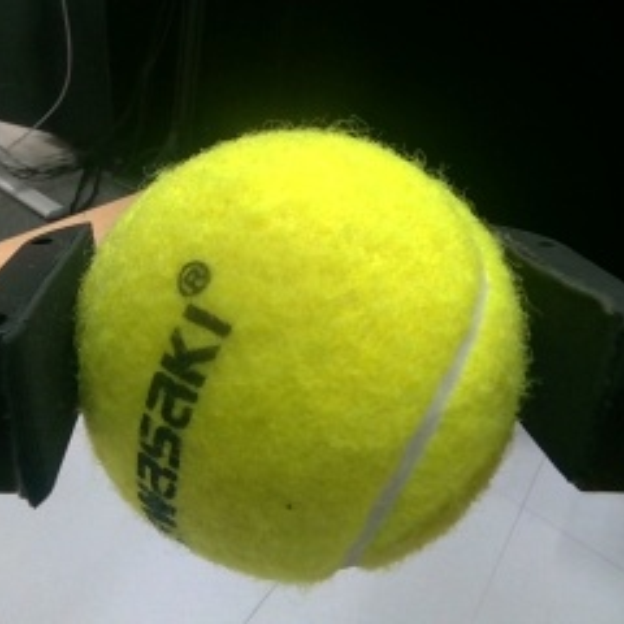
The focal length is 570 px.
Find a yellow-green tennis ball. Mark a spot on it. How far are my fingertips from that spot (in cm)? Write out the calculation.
Where the fingertips would meet: pixel (273, 287), depth: about 10.8 cm
Yellow-green tennis ball: pixel (300, 336), depth: about 6.9 cm
Forward = object depth - fingertip depth = 6.9 - 10.8 = -3.9 cm
Right of the fingertips: about 0.2 cm
Down from the fingertips: about 0.8 cm
Total distance = sqrt(forward^2 + right^2 + down^2) = sqrt((-3.9)^2 + 0.2^2 + 0.8^2) = 4.0 cm
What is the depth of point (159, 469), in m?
0.08
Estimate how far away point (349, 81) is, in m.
1.31
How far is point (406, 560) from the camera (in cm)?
32.5
